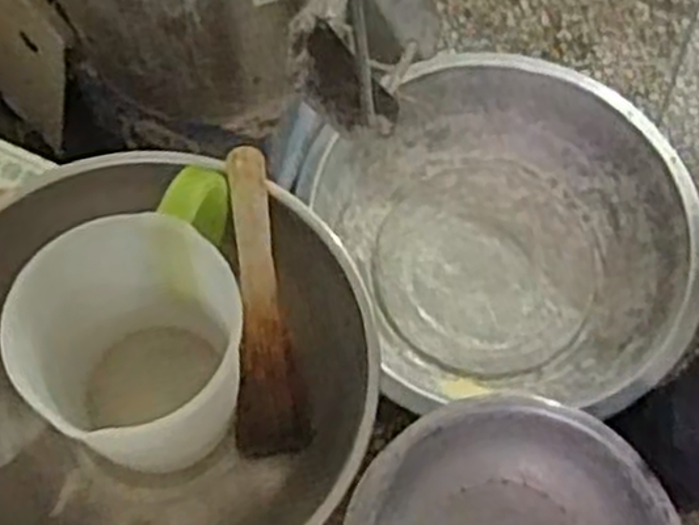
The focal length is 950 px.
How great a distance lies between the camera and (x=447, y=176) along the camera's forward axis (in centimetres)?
138.3

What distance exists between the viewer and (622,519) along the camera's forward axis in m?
0.905

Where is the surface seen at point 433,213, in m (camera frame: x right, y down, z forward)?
(0.120, -0.070, 1.359)

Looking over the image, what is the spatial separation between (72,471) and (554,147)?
0.933 m

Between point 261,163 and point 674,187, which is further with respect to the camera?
point 674,187

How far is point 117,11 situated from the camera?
2.779 feet

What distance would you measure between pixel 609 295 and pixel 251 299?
0.794m

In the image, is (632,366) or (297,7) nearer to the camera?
(297,7)

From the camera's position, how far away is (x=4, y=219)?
62.1 centimetres

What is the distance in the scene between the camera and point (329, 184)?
127.6cm

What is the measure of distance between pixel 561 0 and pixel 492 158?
327 millimetres

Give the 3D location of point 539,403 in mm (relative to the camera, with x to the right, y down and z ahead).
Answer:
(179, 133, 889)

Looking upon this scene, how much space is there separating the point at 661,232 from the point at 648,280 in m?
0.077

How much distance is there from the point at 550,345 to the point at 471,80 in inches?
15.00

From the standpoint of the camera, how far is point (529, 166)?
4.560ft

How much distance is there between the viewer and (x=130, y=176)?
0.649 meters

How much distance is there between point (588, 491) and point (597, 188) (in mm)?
571

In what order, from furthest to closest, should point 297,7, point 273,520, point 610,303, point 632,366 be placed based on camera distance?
point 610,303 > point 632,366 > point 297,7 > point 273,520

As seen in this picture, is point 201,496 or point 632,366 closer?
point 201,496

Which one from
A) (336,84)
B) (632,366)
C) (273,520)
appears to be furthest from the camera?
(632,366)

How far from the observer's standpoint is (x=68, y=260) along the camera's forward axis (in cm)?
55.3

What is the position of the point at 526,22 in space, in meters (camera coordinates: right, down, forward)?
(0.282, -0.381, 1.505)

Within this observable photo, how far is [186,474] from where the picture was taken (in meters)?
0.651
